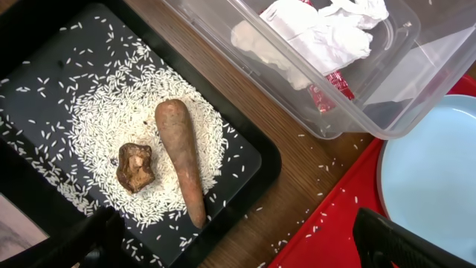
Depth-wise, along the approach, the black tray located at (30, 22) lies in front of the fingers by 0.179 meters.
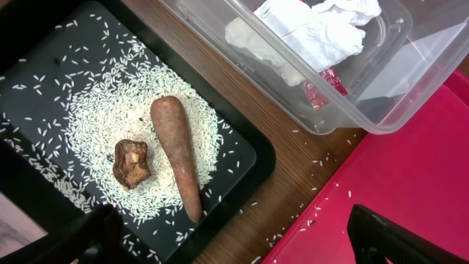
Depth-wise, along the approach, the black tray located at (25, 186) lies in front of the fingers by 0.104 meters.
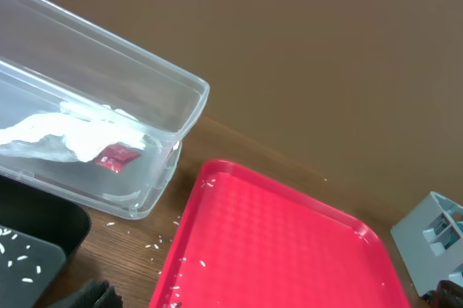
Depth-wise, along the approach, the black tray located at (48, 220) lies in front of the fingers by 0.140 meters.
